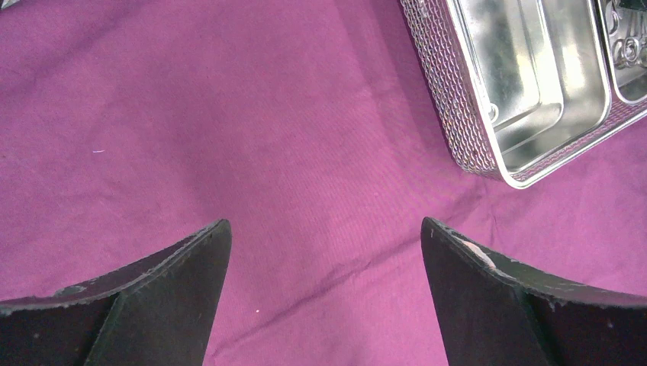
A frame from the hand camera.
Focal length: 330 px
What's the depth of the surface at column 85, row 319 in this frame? Approximately 5.9 centimetres.
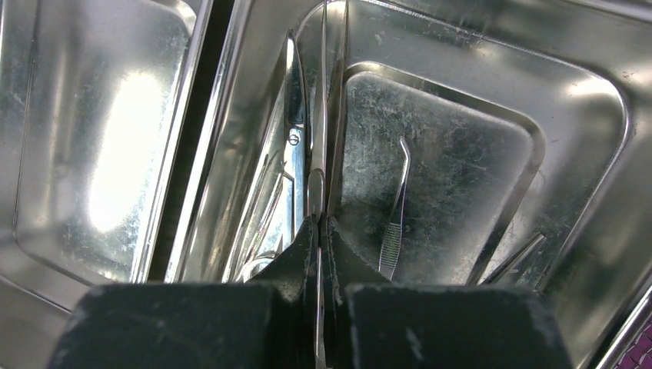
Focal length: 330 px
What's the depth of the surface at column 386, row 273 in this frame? Approximately 16.2 centimetres.
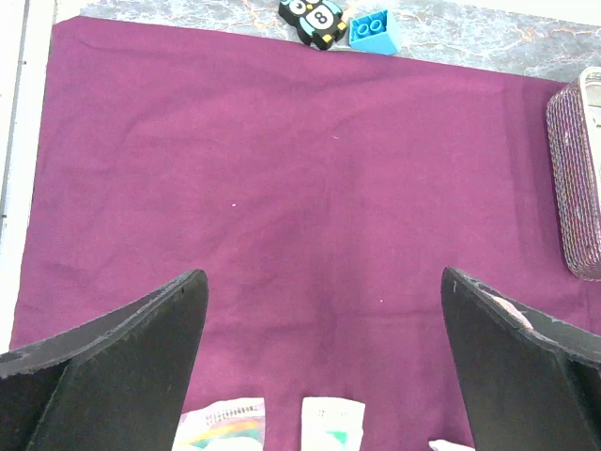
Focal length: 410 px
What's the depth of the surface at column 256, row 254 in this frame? Approximately 40.1 centimetres.
